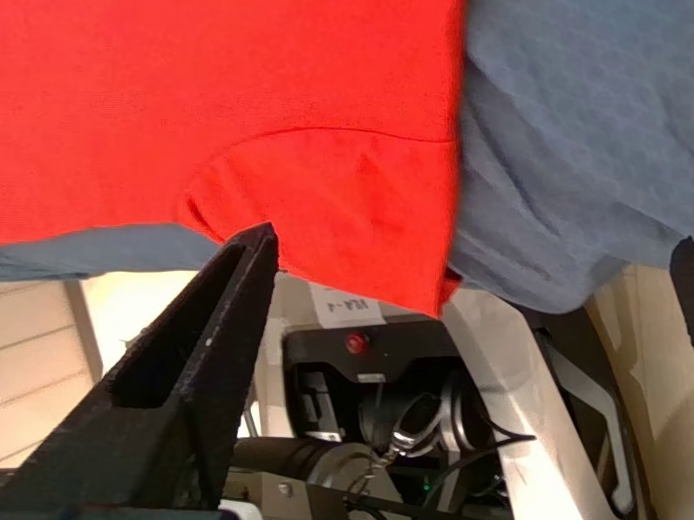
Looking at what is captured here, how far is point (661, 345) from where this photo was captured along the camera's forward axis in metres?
0.74

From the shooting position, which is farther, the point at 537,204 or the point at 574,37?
the point at 537,204

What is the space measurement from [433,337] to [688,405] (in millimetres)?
402

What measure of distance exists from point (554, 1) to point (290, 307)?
65.4 centimetres

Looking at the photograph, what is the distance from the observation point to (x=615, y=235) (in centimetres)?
21.0

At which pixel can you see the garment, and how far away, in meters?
[129, 82], 0.302 meters

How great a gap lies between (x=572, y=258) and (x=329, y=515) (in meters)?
0.28

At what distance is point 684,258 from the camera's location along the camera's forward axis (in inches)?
4.34

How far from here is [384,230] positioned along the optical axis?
0.860 ft

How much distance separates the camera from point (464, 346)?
63.9 cm

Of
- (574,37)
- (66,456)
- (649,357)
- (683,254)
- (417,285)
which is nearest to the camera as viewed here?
(66,456)

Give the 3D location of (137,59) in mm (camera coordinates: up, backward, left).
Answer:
(98, -292, 101)

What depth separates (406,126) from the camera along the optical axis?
217 mm

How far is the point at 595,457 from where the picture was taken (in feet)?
2.00

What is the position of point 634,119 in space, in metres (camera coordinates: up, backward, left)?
(0.049, -0.181, -0.099)

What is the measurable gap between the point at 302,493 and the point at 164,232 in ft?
0.74

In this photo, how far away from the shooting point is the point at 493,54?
19.7 centimetres

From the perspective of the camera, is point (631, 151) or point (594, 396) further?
point (594, 396)
